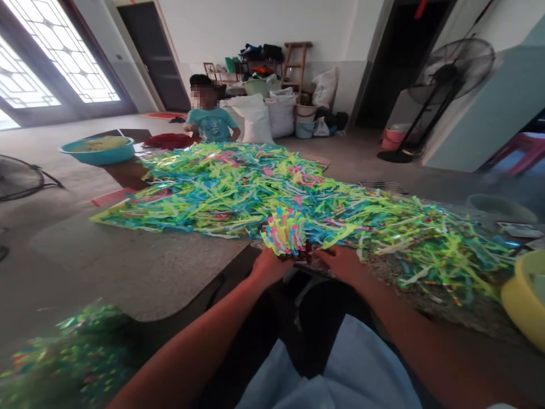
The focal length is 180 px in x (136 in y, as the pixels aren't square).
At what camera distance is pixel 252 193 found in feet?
2.365

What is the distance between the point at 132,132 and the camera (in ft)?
5.200

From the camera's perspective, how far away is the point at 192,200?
698 mm

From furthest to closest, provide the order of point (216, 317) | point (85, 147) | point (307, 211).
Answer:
1. point (85, 147)
2. point (307, 211)
3. point (216, 317)

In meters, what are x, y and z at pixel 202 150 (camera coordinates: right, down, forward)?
(-0.343, -0.354, 0.937)

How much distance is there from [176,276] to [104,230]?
0.381m

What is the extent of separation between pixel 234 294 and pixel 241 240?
9.28 inches

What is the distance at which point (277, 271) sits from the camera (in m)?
0.427

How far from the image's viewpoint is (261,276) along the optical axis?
41.0cm

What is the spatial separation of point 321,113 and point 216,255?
3.429 m

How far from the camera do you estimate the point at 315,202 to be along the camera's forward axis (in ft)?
2.260

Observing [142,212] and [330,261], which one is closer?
[330,261]

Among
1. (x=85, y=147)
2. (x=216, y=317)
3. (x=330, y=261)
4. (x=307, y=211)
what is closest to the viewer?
(x=216, y=317)

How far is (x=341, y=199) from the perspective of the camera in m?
0.716

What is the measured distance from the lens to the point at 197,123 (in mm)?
1547

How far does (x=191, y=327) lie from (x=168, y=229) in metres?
0.425

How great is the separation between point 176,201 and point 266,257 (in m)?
0.457

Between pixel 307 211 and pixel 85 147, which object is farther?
pixel 85 147

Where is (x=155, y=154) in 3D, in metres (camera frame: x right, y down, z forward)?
(-0.712, -0.410, 1.173)

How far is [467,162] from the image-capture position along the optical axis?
1.741 m

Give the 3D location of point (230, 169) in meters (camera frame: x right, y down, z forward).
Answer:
(-0.186, -0.207, 0.828)

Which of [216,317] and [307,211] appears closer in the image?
[216,317]

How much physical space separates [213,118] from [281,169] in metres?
1.197
